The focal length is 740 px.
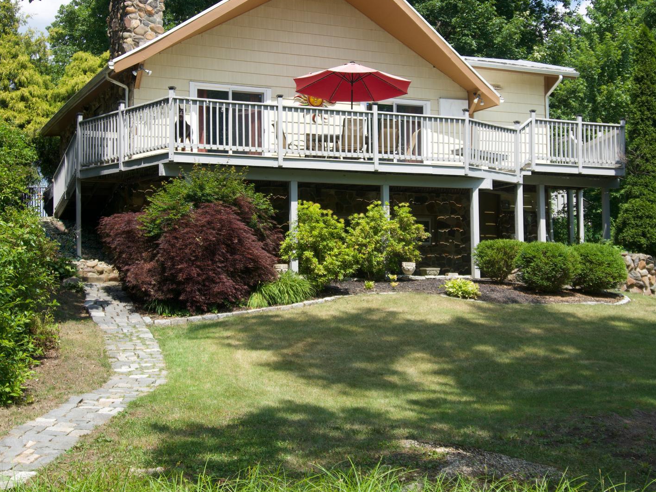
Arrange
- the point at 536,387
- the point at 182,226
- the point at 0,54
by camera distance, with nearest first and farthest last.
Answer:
the point at 536,387 < the point at 182,226 < the point at 0,54

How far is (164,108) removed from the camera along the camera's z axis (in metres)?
14.2

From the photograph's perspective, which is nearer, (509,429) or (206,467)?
(206,467)

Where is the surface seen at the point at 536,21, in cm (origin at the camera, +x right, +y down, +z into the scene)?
(922, -996, 3231)

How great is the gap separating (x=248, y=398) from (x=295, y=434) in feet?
4.62

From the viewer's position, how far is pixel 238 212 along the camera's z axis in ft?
42.5

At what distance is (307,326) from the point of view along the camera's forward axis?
1130 centimetres

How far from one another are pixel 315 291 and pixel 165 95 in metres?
6.07

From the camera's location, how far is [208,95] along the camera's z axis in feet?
55.2

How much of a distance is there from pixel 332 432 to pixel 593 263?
9628 mm

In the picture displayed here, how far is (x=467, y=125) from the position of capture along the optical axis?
51.9ft

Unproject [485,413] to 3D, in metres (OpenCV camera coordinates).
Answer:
(1.59, 1.69, 7.43)

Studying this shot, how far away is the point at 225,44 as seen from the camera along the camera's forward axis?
55.0ft

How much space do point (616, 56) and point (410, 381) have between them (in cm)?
1944

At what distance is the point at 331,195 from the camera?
17.2 metres

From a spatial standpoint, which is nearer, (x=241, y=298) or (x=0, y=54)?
(x=241, y=298)

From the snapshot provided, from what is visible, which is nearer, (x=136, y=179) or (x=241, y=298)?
(x=241, y=298)

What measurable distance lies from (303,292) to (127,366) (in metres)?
4.46

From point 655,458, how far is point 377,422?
244cm

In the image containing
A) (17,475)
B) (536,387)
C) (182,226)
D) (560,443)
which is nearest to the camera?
(17,475)

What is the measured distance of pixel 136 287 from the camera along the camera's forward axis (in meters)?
12.9

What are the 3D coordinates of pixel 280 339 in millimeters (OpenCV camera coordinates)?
(-678, 1336, 10581)

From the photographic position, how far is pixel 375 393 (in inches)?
323
